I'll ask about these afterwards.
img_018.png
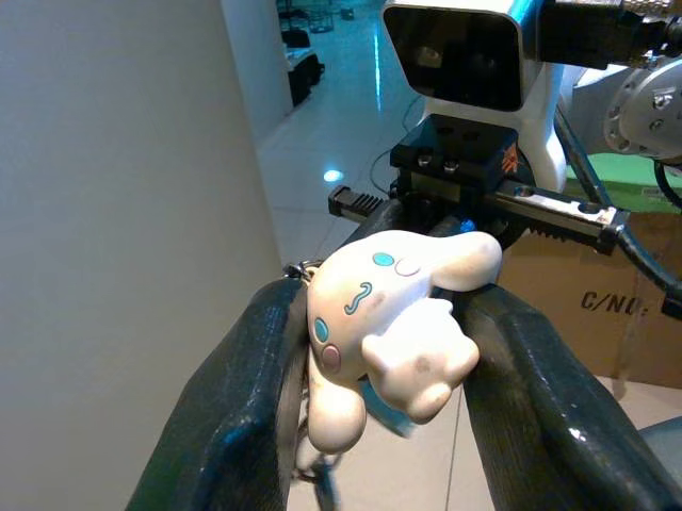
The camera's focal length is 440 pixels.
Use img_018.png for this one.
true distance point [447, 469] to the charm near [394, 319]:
96.1 centimeters
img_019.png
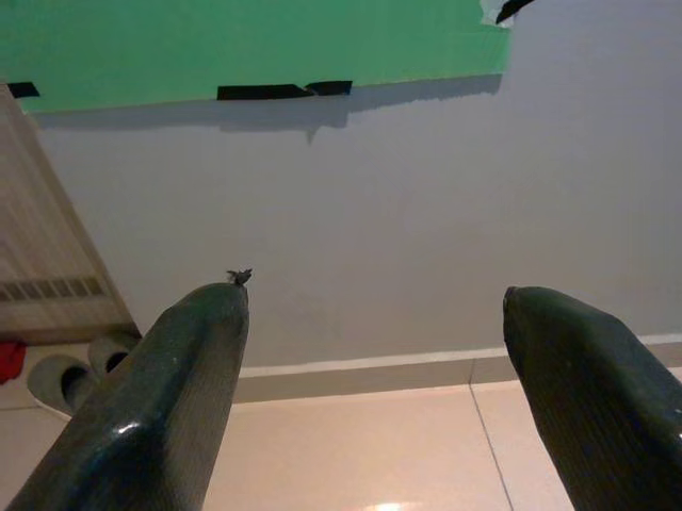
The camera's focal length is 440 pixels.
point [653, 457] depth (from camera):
5.6 centimeters
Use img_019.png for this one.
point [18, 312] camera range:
90.4 centimeters
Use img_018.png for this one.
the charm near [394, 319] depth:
8.6 centimeters
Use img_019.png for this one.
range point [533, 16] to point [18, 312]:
105.6 centimeters
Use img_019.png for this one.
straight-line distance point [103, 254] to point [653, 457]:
74.8 centimeters
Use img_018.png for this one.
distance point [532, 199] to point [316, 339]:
9.0 centimeters
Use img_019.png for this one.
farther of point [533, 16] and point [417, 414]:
Point [417, 414]
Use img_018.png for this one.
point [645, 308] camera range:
81.8 centimeters
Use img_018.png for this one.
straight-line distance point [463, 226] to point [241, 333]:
9.6 centimeters
